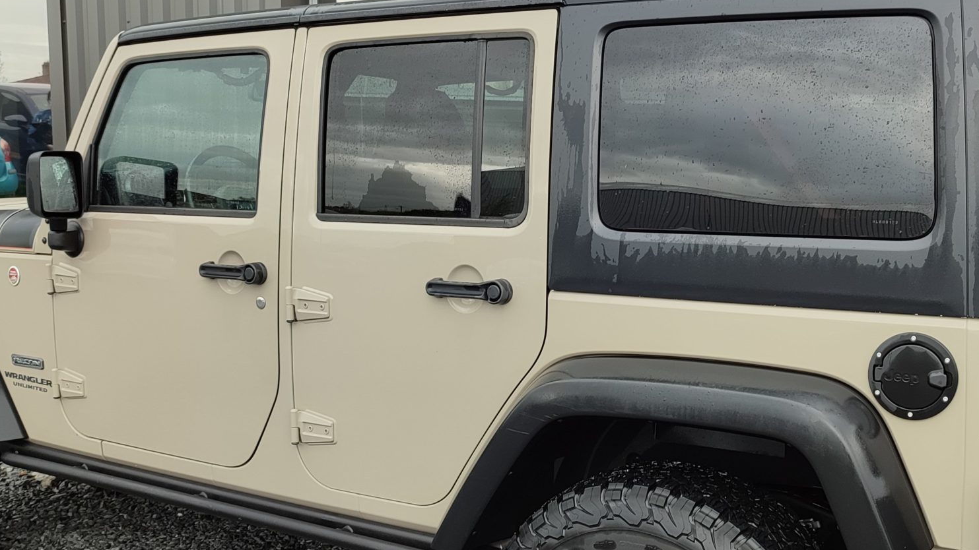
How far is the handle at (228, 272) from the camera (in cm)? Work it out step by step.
Edges: (199, 273), (267, 273)
Actual size ≈ 17.3 cm
Apparent size = 267 - 199 = 68 px
Focal length ≈ 1220 px
Depth = focal length · actual size / apparent size = 1220 · 17.3 / 68 = 310.4 cm
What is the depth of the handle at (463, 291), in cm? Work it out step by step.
Edges: (425, 291), (512, 291)
Actual size ≈ 19.4 cm
Apparent size = 512 - 425 = 87 px
Depth = focal length · actual size / apparent size = 1220 · 19.4 / 87 = 272.0 cm
